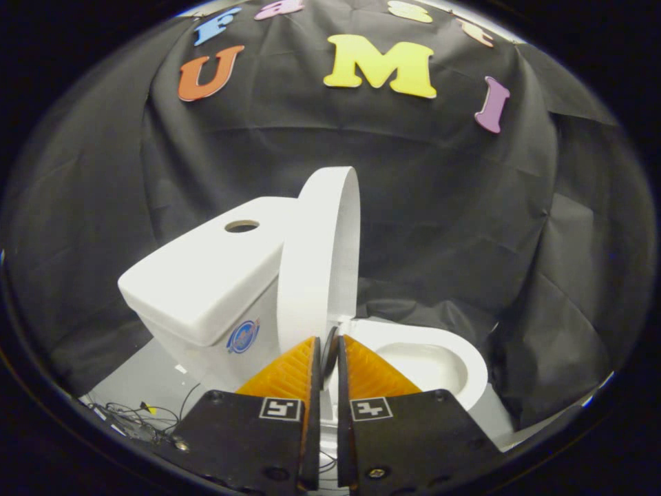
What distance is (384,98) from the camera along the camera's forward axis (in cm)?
58.2

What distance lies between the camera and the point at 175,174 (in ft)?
2.36

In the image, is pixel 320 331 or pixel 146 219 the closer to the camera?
pixel 320 331

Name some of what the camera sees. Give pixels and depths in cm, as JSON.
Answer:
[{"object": "blue sticker", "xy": [242, 336], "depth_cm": 20.4}, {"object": "bowl", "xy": [470, 375], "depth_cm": 36.3}, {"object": "white toilet lid", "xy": [309, 275], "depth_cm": 13.6}, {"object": "tank", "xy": [209, 282], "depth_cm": 19.4}]

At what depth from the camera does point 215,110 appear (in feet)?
2.00

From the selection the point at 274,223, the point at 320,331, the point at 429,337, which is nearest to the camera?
the point at 320,331

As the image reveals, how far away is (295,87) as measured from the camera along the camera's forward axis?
1.897 feet

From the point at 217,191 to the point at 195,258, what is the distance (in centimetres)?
71.6

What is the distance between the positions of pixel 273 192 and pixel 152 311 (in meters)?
0.77

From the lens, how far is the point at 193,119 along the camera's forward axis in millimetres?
605

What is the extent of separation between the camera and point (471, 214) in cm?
81.4

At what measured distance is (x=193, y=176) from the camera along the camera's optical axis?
0.75m

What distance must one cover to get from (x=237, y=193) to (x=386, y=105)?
0.70 m

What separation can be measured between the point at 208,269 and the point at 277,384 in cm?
17.2

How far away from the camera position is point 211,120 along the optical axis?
635mm

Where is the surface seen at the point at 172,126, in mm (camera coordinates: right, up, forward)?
(-638, 565, 574)

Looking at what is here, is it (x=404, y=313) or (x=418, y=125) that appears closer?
(x=418, y=125)

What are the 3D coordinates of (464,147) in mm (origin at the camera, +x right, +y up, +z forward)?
(514, 447, 653)
